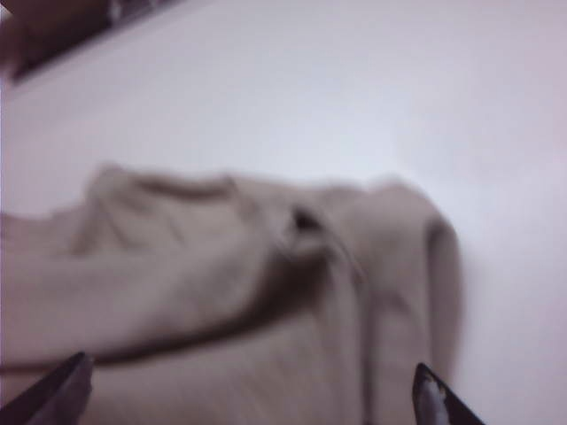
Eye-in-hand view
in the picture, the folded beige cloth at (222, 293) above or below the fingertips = above
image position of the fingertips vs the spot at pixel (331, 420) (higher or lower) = higher
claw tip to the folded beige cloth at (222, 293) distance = 7.0 cm
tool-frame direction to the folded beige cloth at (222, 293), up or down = down
